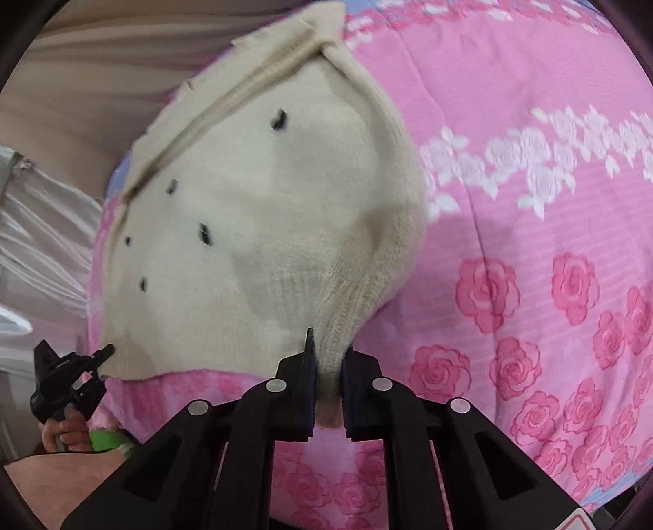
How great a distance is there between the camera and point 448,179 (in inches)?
4.82

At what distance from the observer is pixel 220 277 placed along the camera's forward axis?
7.20 inches

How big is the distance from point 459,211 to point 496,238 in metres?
0.025

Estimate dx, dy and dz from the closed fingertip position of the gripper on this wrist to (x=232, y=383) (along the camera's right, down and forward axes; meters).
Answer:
(-0.074, 0.051, 0.038)

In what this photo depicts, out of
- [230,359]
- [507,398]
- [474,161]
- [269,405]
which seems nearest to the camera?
[269,405]

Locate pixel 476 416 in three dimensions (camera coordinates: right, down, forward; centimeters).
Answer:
(4.6, 4.6, 5.8)

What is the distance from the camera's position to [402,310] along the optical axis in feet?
0.404

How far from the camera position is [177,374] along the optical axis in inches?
7.98

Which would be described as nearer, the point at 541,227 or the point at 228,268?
the point at 541,227

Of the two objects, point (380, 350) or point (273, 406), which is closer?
point (273, 406)

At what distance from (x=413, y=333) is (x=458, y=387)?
0.125 feet

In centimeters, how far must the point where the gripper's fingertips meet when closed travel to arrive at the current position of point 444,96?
17.8

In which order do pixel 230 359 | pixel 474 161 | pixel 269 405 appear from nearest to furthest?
pixel 269 405 < pixel 474 161 < pixel 230 359

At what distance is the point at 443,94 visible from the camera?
0.132m

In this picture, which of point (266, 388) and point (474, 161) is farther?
point (474, 161)

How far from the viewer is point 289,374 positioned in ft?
0.289

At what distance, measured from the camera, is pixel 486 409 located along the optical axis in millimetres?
94

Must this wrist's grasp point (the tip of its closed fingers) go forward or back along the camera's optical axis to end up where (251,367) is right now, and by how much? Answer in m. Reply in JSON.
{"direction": "forward", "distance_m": 0.032}

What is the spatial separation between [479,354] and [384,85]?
0.658 feet

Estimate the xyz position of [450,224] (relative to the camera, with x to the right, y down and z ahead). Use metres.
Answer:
(0.064, -0.023, 0.118)

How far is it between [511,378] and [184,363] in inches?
9.97

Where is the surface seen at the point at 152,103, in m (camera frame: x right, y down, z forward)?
(-0.484, -0.456, 0.440)

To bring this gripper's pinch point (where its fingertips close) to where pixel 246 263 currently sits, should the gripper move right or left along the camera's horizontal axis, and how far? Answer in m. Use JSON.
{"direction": "left", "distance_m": 0.058}

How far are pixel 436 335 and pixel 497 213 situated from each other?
0.071m

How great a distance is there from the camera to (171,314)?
210 mm

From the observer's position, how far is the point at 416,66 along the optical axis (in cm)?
14.6

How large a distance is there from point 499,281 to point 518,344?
33mm
